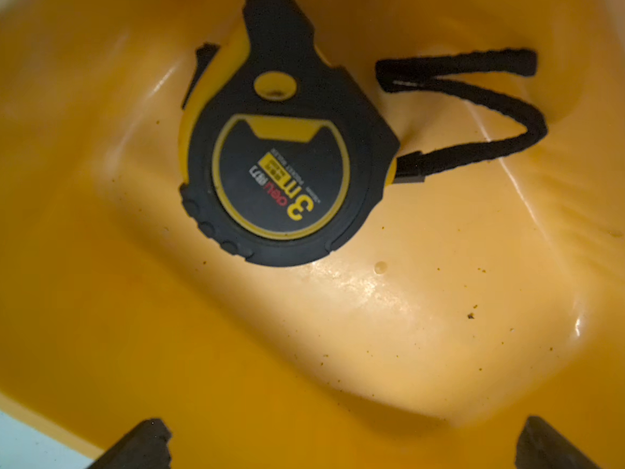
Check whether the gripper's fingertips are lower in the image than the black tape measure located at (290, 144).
yes
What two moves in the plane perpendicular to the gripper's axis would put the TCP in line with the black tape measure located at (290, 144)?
left by 0.02 meters and up by 0.06 meters
